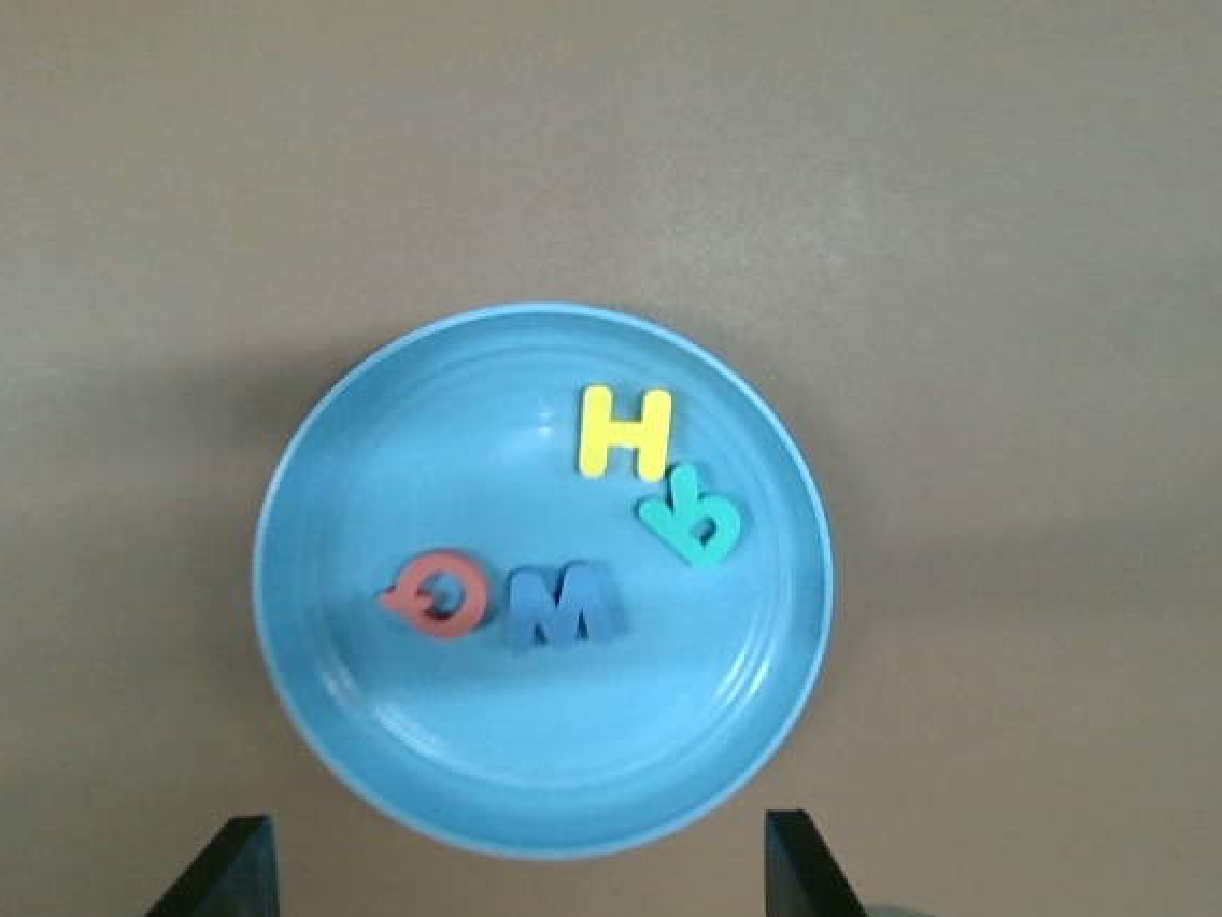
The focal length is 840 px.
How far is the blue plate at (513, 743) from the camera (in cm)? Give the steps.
Actual size: about 19.7 cm
Edges: (254, 581), (831, 581)
Size in the image = 831 - 254 = 577 px
Distance = focal length * actual size / size in the image = 840 * 19.7 / 577 = 28.7 cm
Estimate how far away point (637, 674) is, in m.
0.31
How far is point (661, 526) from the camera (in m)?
0.29
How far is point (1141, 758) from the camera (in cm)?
32.4
